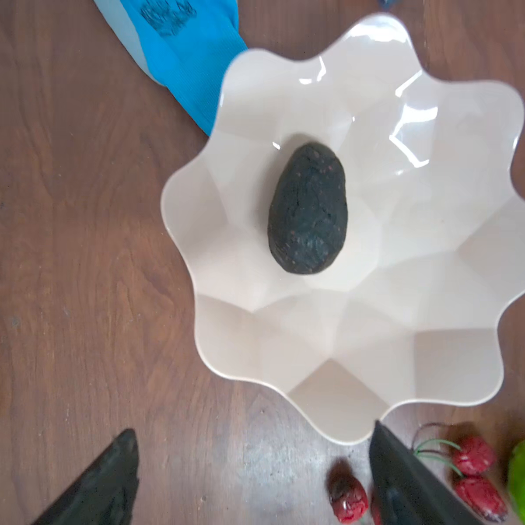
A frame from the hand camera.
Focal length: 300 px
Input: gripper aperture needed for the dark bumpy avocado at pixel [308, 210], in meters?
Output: Approximately 0.05 meters.
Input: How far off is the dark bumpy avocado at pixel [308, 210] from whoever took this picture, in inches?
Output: Approximately 8 inches.
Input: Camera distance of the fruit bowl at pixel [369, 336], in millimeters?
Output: It's roughly 227 millimeters from the lens.
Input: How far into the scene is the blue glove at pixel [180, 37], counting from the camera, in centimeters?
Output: Maybe 24 centimeters.
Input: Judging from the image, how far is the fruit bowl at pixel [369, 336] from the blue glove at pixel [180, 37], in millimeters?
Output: Around 273 millimeters.
